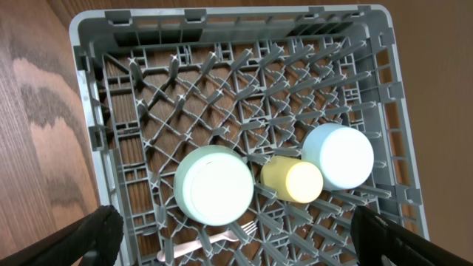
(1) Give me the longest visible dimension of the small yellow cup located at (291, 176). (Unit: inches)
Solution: 4.0
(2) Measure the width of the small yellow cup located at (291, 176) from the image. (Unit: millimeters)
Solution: 61
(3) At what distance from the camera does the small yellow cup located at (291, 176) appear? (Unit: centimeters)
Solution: 33.3
